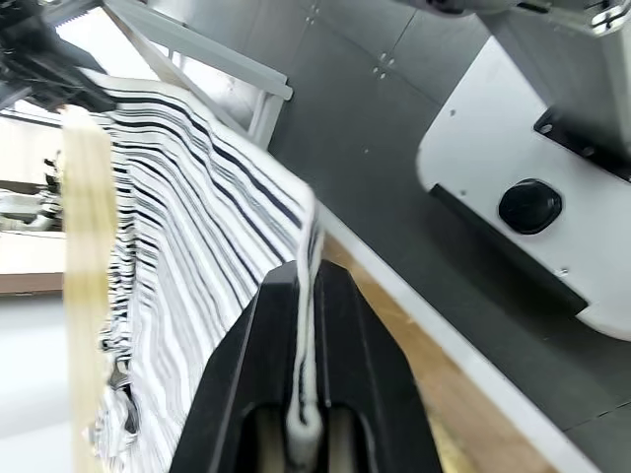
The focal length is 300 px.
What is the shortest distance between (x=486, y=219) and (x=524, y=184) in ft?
0.246

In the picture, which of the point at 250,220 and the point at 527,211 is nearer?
the point at 250,220

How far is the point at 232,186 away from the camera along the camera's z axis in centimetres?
13.4

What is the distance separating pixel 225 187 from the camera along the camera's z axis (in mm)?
146

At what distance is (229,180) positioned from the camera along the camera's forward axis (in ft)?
0.447

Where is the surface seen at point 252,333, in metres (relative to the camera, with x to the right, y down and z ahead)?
(-0.014, 0.017, 0.063)

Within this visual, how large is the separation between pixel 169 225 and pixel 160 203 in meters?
0.021

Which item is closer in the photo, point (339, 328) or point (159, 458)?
point (339, 328)

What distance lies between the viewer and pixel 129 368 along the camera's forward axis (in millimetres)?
285

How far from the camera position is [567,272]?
17.44 inches

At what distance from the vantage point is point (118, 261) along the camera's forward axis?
28.8cm

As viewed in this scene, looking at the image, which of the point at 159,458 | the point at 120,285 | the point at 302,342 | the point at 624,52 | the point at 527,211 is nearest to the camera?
the point at 302,342

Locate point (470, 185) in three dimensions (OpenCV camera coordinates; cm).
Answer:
(27.3, -12.0, 53.2)

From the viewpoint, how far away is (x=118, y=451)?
28.7cm

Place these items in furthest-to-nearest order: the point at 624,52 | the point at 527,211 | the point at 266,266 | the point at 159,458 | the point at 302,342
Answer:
the point at 527,211
the point at 159,458
the point at 624,52
the point at 266,266
the point at 302,342

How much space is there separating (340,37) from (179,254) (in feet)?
3.411

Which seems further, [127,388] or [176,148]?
[127,388]

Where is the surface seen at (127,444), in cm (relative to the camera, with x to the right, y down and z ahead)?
(-17.6, 17.8, 27.6)

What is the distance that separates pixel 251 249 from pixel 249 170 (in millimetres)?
33

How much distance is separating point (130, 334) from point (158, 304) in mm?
85

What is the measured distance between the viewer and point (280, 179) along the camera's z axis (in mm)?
110

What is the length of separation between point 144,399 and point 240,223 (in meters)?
0.212

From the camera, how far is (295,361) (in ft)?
0.198
